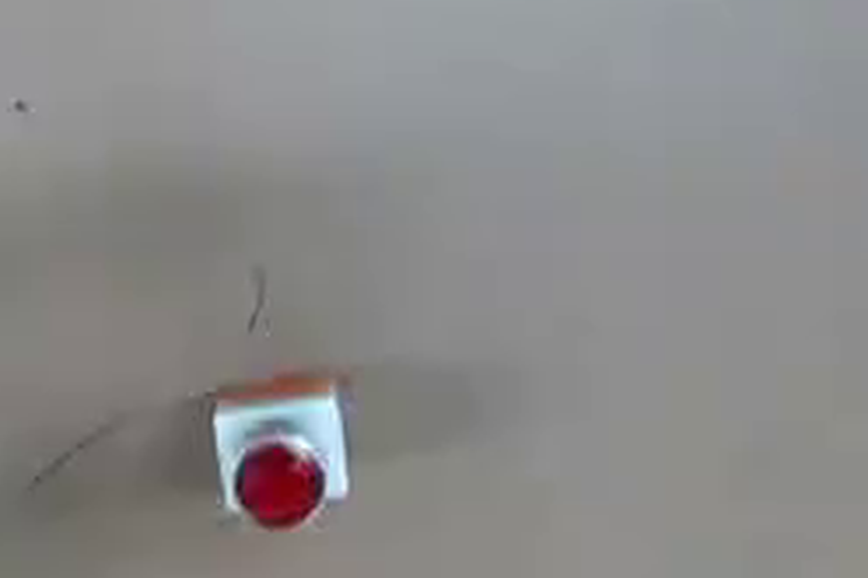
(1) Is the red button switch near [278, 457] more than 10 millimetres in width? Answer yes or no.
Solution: Yes.
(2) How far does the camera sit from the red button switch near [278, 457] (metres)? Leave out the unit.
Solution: 0.374
